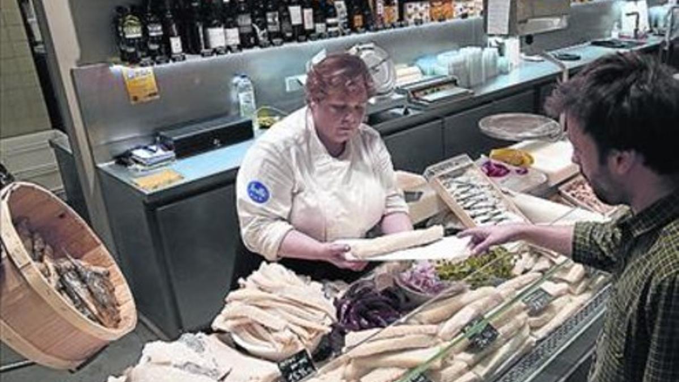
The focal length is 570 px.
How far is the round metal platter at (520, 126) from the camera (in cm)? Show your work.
Edge pixels: (478, 126), (561, 127)
Physical size ≈ 35.3 cm
Size in the image = √((561 - 478)² + (127 - 126)²) = 83 px
Depth = focal length × physical size / size in the image = 570 × 35.3 / 83 = 242.4 cm
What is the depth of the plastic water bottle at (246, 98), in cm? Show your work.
Edge pixels: (242, 75), (249, 118)
Physical size ≈ 26.0 cm
Size in the image = √((249 - 242)² + (118 - 75)²) = 44 px
Depth = focal length × physical size / size in the image = 570 × 26.0 / 44 = 336.8 cm
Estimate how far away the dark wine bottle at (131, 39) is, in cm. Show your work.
Edge pixels: (128, 7), (133, 64)
Physical size ≈ 28.8 cm
Size in the image = √((133 - 128)² + (64 - 7)²) = 57 px
Depth = focal length × physical size / size in the image = 570 × 28.8 / 57 = 288.0 cm
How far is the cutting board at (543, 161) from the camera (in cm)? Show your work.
Edge pixels: (509, 147), (572, 147)
Physical size ≈ 25.1 cm
Size in the image = 572 - 509 = 63 px
Depth = focal length × physical size / size in the image = 570 × 25.1 / 63 = 227.1 cm
